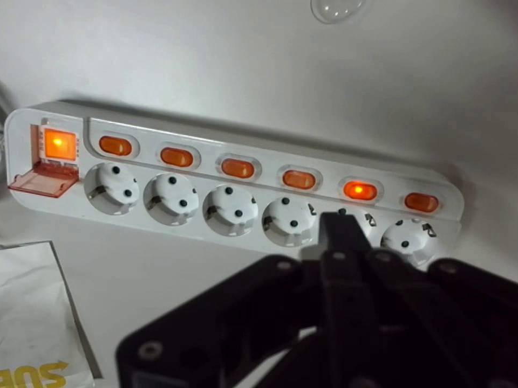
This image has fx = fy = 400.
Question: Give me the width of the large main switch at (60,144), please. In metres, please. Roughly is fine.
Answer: My estimate is 0.02 m.

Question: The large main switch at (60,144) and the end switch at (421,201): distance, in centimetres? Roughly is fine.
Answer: Looks like 25 cm.

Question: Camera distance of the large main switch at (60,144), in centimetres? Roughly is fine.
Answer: About 27 cm.

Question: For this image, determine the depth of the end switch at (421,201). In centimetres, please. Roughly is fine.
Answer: I'd say 27 cm.

